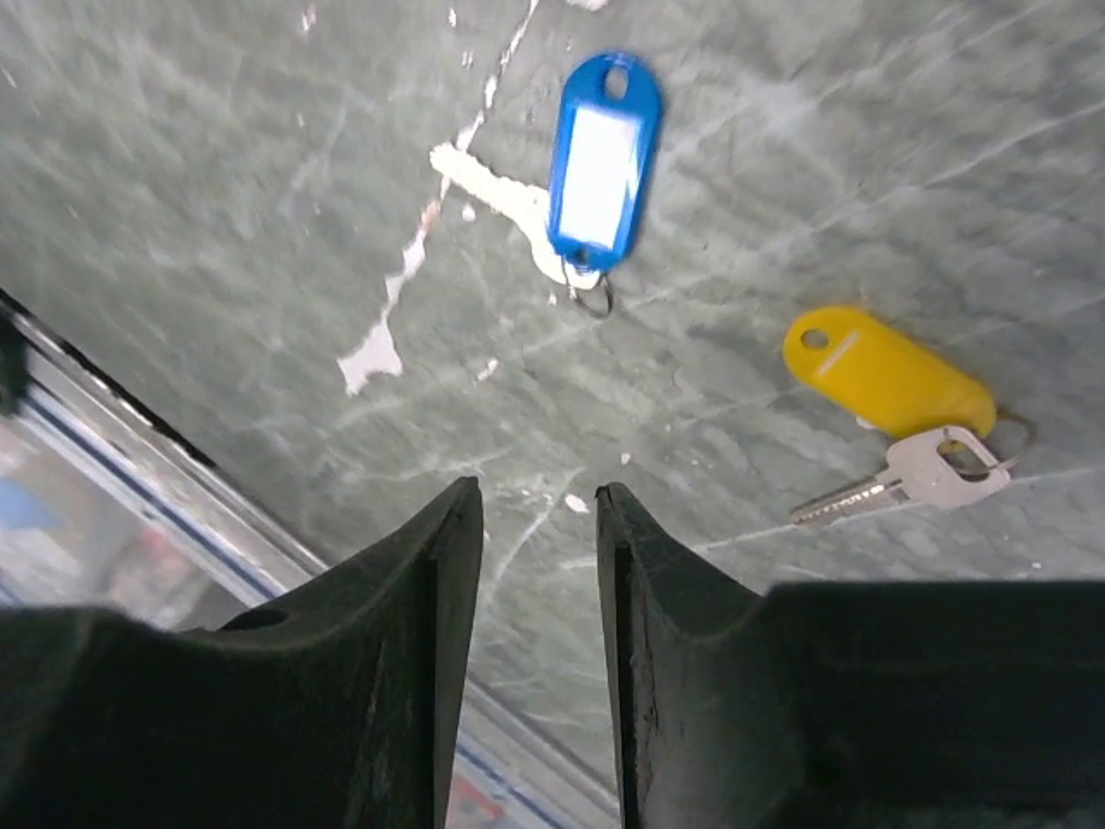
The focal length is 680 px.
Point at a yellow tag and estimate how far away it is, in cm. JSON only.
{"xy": [841, 353], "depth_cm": 15.2}
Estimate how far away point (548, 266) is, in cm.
17.6
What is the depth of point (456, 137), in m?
0.166
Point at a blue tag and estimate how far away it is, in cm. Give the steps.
Position in the image: (608, 128)
Edges: (587, 270), (619, 55)
Span in pixels = sqrt((619 - 587)^2 + (270 - 55)^2) = 217 px
True span: about 4.8 cm
Distance from the camera = focal length * true span / span in pixels = 680 * 4.8 / 217 = 15.0 cm
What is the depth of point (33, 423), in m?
0.361
